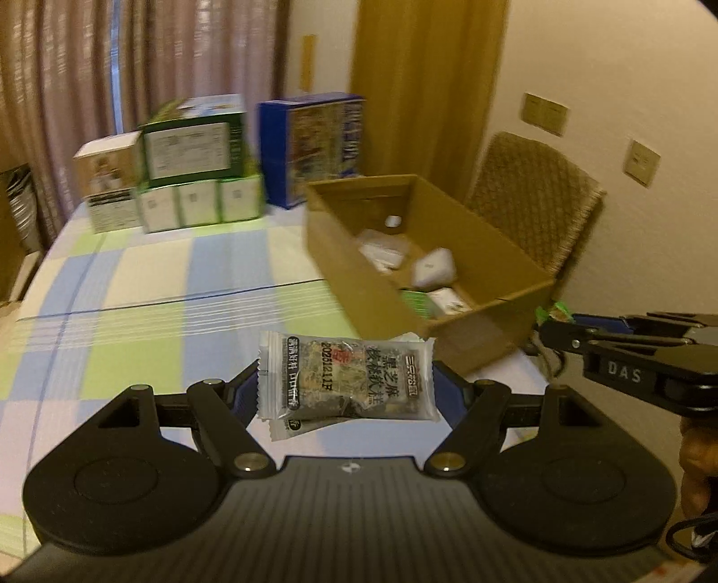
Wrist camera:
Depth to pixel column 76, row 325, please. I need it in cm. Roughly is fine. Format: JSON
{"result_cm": 39}
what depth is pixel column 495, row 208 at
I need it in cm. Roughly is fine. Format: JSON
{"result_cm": 96}
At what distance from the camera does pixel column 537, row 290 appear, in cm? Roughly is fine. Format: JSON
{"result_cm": 36}
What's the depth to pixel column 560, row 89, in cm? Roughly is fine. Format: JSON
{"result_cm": 68}
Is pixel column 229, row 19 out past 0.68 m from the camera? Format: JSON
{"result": true}
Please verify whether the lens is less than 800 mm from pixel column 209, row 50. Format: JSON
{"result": false}
